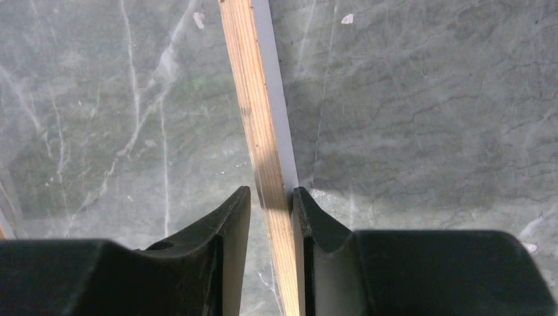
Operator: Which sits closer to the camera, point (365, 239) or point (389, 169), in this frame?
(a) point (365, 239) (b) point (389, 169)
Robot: (a) point (365, 239)
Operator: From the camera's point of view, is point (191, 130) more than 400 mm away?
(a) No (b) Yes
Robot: (a) No
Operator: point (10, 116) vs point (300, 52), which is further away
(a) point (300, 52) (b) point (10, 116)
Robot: (b) point (10, 116)
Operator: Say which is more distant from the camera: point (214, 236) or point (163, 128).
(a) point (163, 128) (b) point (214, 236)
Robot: (a) point (163, 128)
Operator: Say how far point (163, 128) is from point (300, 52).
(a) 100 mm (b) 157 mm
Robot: (a) 100 mm
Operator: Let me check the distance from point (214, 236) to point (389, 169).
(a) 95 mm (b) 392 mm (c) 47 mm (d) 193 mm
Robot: (a) 95 mm
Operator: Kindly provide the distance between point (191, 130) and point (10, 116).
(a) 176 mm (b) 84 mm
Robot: (a) 176 mm
